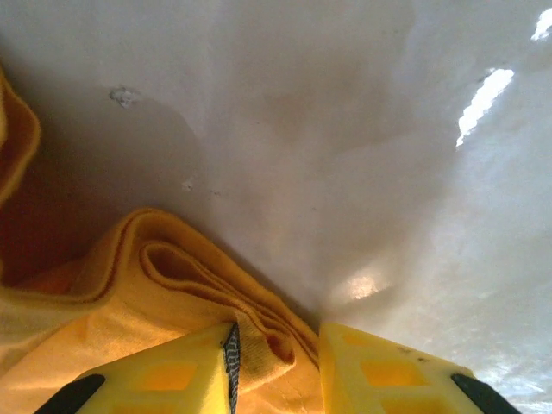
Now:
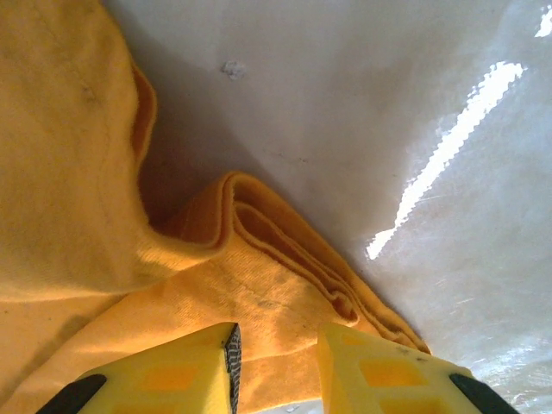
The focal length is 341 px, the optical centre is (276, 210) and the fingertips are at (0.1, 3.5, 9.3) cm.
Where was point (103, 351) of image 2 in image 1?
[37, 388]
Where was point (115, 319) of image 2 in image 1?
[44, 359]
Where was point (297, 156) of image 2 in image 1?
[207, 188]
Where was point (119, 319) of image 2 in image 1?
[48, 359]
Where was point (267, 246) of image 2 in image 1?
[190, 284]
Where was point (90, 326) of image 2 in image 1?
[18, 367]
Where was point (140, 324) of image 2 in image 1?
[69, 365]
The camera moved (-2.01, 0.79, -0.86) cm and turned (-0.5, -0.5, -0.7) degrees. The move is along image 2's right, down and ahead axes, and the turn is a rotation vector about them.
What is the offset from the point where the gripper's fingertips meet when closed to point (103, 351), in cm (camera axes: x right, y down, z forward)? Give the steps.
In image 1: (37, 388)
Lens distortion: small
Without the rotation = (37, 388) rotated by (0.5, 0.5, 0.7) degrees = (40, 380)
Disparity in x = 40 - 103 = -63 px
Pixels from centre = 40 - 276 = -236 px
Depth = (focal length * move right - pixels from centre * move ahead) / disparity = (341 * (-2.01) - (-236) * (-0.86)) / (-63) = (-685.41 - 202.96) / (-63) = -888.37 / (-63) = 14.1 cm
Right of the camera ~ -7.3 cm
Down from the camera ~ 5.9 cm
From the fingertips = (right, down, depth) - fingertips = (-7.3, 5.9, 14.1) - (0.1, 3.5, 9.3) = (-7.4, 2.4, 4.8) cm
Between the fingers? no
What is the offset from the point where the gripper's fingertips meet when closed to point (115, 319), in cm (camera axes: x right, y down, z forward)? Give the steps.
In image 1: (44, 359)
Lens distortion: small
Without the rotation = (44, 359) rotated by (0.5, 0.5, 0.7) degrees = (47, 352)
Disparity in x = 47 - 115 = -68 px
Pixels from centre = 47 - 276 = -229 px
Depth = (focal length * move right - pixels from centre * move ahead) / disparity = (341 * (-2.01) - (-229) * (-0.86)) / (-68) = (-685.41 - 196.94) / (-68) = -882.35 / (-68) = 13.0 cm
Right of the camera = (x - centre x) * depth / focal length = (115 - 276) * 13.0 / 341 = -6.1 cm
Down from the camera = (y - centre y) * depth / focal length = (319 - 210) * 13.0 / 341 = 4.2 cm
From the fingertips = (right, down, depth) - fingertips = (-6.1, 4.2, 13.0) - (0.1, 3.5, 9.3) = (-6.2, 0.7, 3.7) cm
Between the fingers? no
